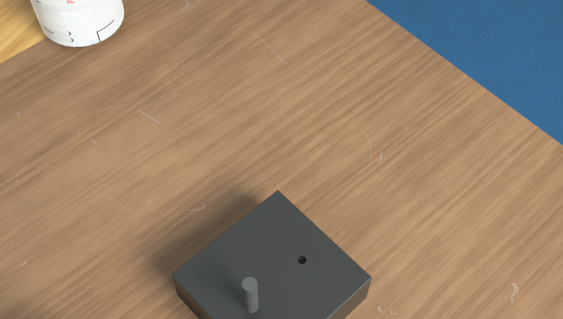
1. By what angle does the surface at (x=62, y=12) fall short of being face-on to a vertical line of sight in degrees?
90 degrees
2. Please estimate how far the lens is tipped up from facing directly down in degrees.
33 degrees
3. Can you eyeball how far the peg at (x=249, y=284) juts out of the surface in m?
0.025 m
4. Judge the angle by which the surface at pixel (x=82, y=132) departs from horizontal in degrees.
0 degrees
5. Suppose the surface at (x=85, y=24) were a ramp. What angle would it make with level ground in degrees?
90 degrees
